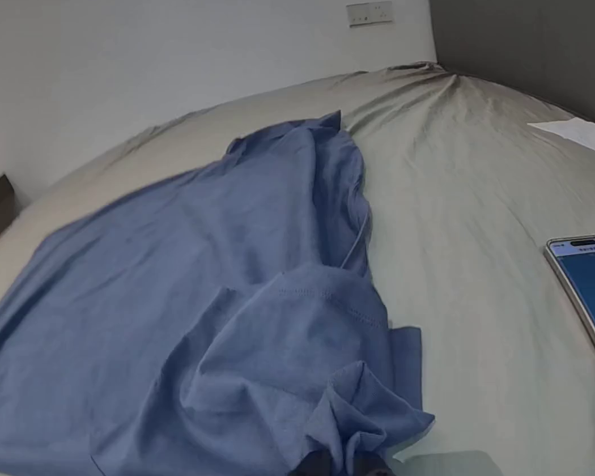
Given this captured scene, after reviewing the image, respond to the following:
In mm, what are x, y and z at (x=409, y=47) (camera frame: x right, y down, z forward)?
(425, -835, 1184)

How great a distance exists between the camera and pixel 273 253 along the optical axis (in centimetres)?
26.6

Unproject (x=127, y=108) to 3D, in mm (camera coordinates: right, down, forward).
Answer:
(-784, -625, 1318)

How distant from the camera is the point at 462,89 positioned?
2.292ft

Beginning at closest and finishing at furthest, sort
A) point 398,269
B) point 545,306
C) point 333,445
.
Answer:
point 333,445 < point 545,306 < point 398,269

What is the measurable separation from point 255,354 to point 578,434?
0.174m

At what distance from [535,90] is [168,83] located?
133.3 cm

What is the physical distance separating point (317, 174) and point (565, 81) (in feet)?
1.907

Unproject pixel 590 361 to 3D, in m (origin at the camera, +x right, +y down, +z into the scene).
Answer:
(0.169, 0.062, 0.122)

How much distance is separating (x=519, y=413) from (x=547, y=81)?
0.746m

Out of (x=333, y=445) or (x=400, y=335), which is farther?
(x=400, y=335)

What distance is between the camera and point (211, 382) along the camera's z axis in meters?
0.148

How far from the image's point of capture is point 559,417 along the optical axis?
10.6 centimetres

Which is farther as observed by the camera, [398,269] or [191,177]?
[191,177]

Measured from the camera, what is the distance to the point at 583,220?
22.0cm

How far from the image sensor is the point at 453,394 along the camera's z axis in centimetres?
13.9

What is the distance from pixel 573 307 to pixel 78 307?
0.459 meters

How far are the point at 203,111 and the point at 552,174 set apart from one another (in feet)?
4.178

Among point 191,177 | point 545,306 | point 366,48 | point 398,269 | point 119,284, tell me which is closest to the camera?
point 545,306

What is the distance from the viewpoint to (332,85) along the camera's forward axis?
40.80 inches

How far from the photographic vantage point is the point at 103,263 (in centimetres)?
37.4

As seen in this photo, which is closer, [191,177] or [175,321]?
[175,321]

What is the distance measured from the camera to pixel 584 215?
22.6cm
